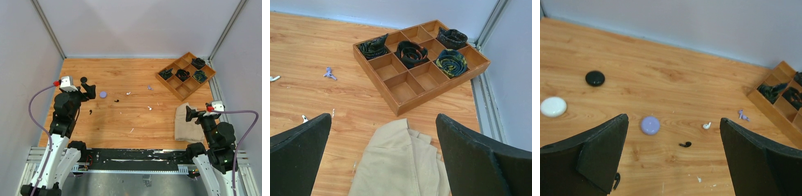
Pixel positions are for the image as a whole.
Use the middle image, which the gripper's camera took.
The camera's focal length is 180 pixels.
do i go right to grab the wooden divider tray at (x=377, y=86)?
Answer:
no
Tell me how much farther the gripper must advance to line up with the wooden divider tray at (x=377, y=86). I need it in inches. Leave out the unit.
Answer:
10.1
